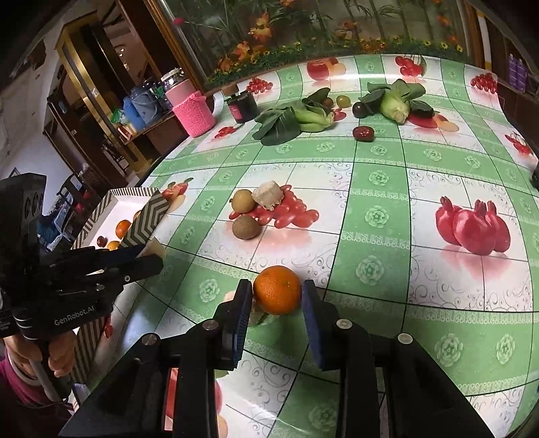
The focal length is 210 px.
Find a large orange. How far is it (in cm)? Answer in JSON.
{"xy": [276, 288], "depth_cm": 11.3}
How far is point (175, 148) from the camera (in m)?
0.466
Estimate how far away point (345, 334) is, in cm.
7.0
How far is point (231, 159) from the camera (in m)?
0.301
